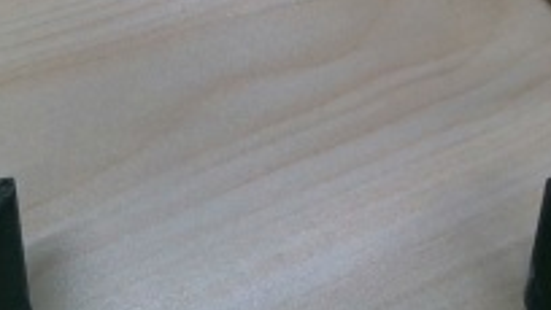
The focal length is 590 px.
**Question:** Determine whether the point at (x=87, y=12) is located at a distance greater than 20 cm from the camera.
**Answer:** no

**Question:** From the camera, how far is the point at (x=182, y=211)?
**Answer:** 10.4 cm

**Question:** Based on this photo, what's the distance between the point at (x=414, y=249) and the point at (x=182, y=211)?
**Answer:** 4.1 cm

**Question:** Which has more distance from the camera: the point at (x=468, y=295) or the point at (x=495, y=36)?
**Answer:** the point at (x=495, y=36)

**Question:** how about the point at (x=47, y=171), is it farther than 4 cm from the camera
**Answer:** yes

**Question:** From the camera, how far is the point at (x=414, y=249)?
**Answer:** 10.4 cm

**Question:** Depth to the point at (x=301, y=128), please.
**Answer:** 11.5 cm

